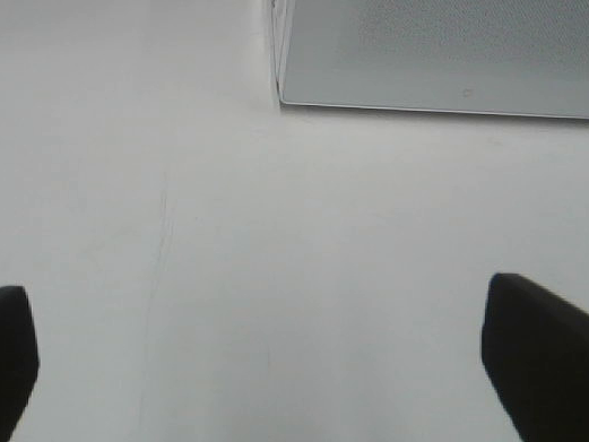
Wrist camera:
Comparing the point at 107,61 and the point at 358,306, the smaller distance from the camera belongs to the point at 358,306.
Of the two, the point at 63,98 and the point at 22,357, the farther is the point at 63,98.
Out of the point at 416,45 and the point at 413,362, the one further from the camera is the point at 416,45.
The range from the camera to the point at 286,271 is 42.3cm.
